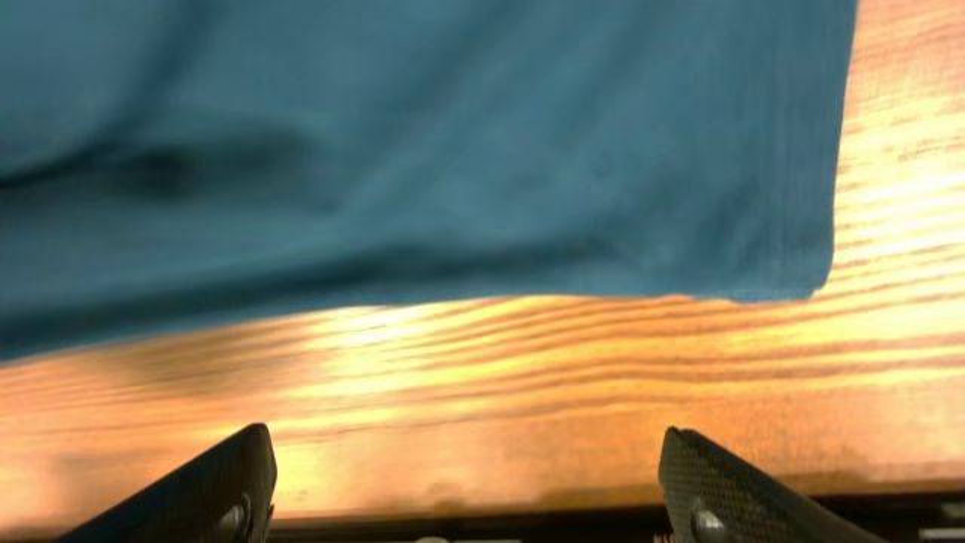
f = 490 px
Q: How far do the fingertips need to slide left or right to match up with the cloth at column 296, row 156? [millimeters] Reply in plain English.
A: Should be 73 mm left.
Q: Along the line the hand is pointing, how far ahead of the fingertips does the cloth lie? [millimeters] Reply in plain English.
A: About 123 mm along the axis.
